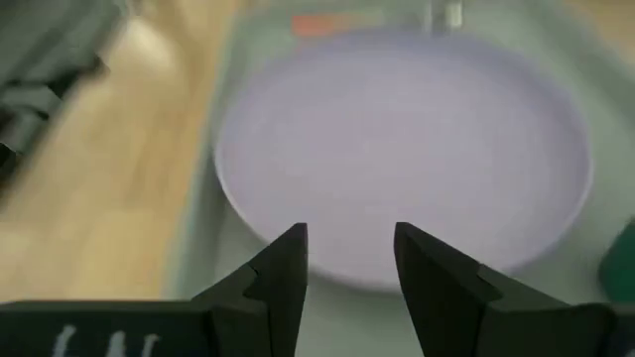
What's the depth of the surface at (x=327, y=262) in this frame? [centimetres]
18.7 cm

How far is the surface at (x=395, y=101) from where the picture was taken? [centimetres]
26.8 cm

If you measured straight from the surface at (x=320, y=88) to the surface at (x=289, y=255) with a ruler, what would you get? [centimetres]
22.6 cm

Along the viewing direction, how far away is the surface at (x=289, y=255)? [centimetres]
7.9 cm

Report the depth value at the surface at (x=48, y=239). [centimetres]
22.9 cm

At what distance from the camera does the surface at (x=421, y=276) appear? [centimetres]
8.3 cm

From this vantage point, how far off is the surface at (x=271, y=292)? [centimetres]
6.2 cm

